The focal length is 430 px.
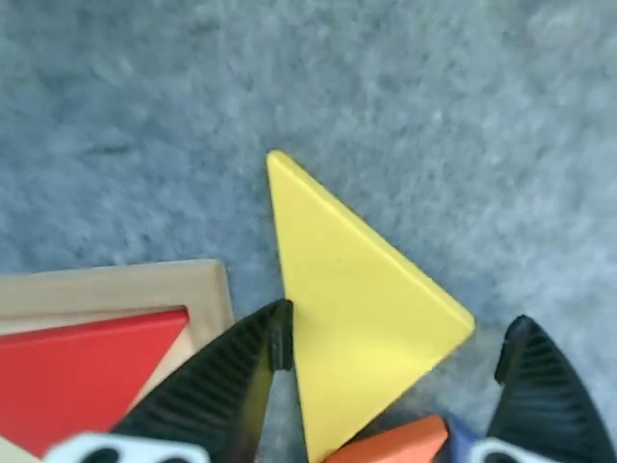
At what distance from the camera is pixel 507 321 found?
0.405 feet

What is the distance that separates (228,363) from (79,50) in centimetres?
9.0

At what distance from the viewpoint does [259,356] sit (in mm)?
99

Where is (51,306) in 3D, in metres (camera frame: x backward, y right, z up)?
(-0.121, -0.075, -0.021)

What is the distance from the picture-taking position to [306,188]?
0.111m

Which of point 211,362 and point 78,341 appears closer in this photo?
point 211,362

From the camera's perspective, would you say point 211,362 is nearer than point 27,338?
Yes

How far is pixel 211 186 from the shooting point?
12.0 cm

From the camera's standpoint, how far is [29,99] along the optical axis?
0.387ft

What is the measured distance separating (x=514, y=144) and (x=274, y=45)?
66 millimetres

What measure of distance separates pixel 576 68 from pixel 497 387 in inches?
3.50

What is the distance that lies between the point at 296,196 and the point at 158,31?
55mm

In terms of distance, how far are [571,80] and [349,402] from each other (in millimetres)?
101

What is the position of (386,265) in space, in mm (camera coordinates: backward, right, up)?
(-107, 16, -8)

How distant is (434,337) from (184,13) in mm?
103

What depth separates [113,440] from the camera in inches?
2.87

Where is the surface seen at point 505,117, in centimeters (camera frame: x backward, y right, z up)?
(-11.1, 4.7, 2.9)

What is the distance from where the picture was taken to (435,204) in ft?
0.383

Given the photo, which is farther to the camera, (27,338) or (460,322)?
(27,338)

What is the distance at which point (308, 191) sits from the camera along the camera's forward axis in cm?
11.1

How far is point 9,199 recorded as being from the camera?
12.5 centimetres
